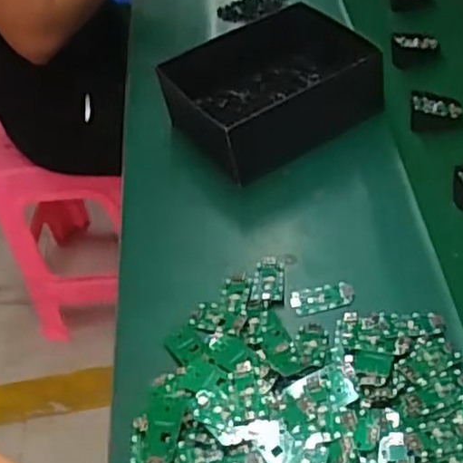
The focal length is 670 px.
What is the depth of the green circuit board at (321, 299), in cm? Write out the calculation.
Opposite edges: (289, 306), (354, 293)
Physical span ≈ 6.9 cm
Apparent span = sqrt((354 - 289)^2 + (306 - 293)^2) = 66 px
Depth = focal length * physical span / apparent span = 670 * 6.9 / 66 = 70.0 cm
